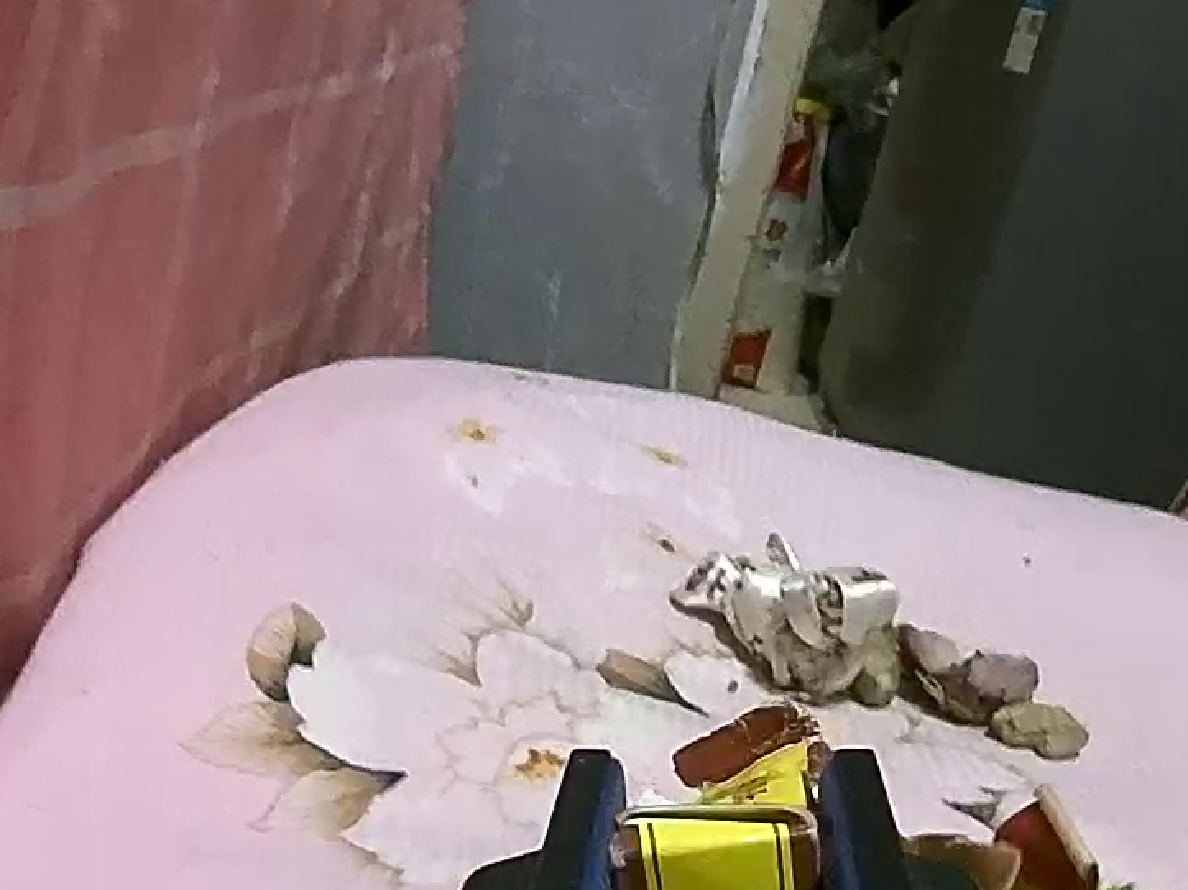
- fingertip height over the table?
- 6.5 centimeters
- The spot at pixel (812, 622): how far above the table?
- 2.0 centimeters
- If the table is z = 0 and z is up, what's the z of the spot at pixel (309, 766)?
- 0.0 centimeters
